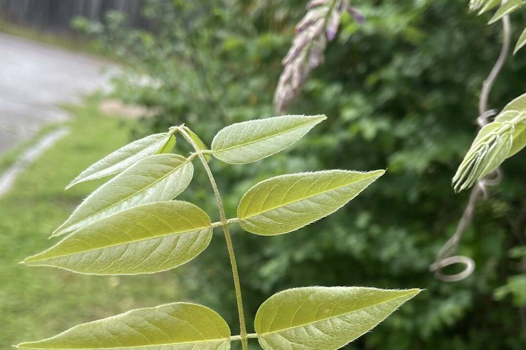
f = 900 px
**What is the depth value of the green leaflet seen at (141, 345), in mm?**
182

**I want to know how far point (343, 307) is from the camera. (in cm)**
18.5

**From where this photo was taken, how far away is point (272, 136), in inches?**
7.8

